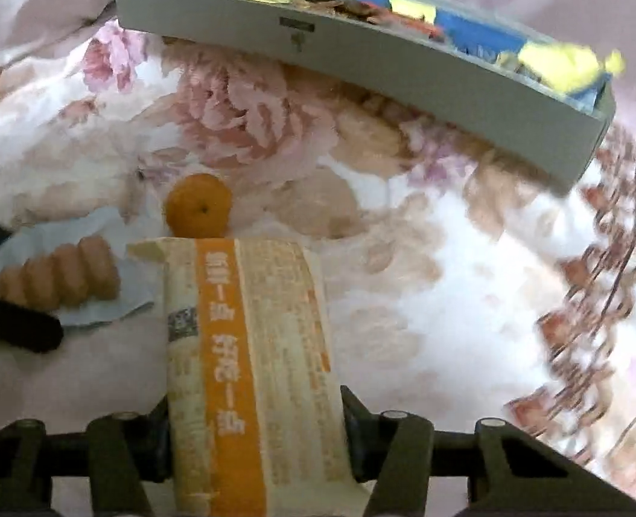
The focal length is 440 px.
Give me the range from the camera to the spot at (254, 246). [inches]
5.1
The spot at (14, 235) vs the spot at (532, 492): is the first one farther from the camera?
yes
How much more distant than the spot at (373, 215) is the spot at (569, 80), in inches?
2.8
